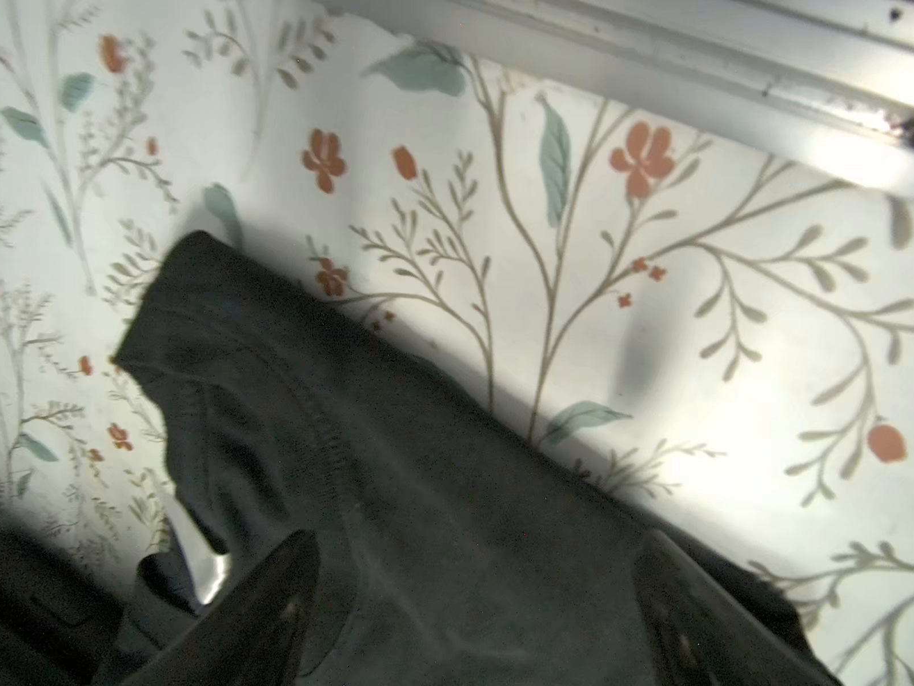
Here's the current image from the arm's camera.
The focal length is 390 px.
**Question:** When the gripper slides sideways to push the metal frame rail at [780, 119], which side of the gripper leads, left or right, from the camera's view? Return JSON.
**Answer:** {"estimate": "right"}

**Question:** Would nudging the camera rightward bring the metal frame rail at [780, 119] closer to the middle of the view? Return JSON.
**Answer:** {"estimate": "yes"}

